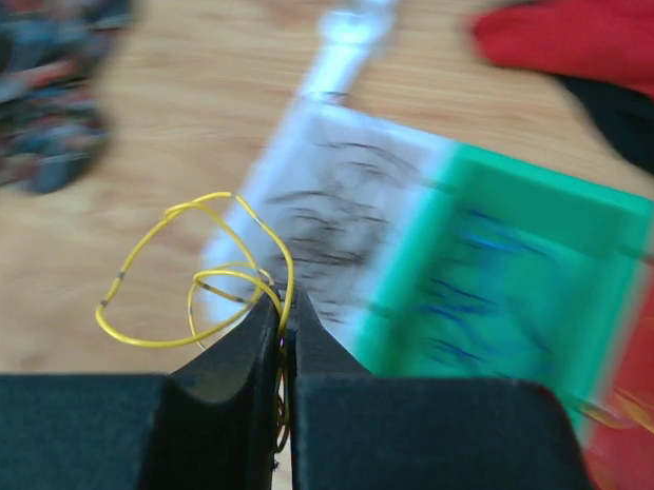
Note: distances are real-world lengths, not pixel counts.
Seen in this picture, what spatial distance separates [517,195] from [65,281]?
1.336 ft

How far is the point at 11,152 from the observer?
475 millimetres

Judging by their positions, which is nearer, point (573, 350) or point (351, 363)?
point (351, 363)

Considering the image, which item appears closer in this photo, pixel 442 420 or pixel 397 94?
pixel 442 420

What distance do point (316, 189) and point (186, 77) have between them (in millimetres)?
253

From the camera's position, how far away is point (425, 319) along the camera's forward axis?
1.112 ft

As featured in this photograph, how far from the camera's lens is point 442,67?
423mm

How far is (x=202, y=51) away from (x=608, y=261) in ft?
1.474

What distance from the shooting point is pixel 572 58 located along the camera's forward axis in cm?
36.7

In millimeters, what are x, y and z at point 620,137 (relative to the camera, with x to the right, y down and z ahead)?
(225, -83, 354)

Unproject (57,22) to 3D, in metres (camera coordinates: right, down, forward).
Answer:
(-0.305, -0.252, 0.492)

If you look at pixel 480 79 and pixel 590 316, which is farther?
pixel 480 79

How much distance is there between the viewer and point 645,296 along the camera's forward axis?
0.243 m

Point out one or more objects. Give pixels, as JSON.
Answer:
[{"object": "yellow cable", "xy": [190, 275]}]

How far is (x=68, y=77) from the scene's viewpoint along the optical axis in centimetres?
48.3

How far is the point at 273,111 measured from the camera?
449mm

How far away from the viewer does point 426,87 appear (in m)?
0.419

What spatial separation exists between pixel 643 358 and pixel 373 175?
214 millimetres
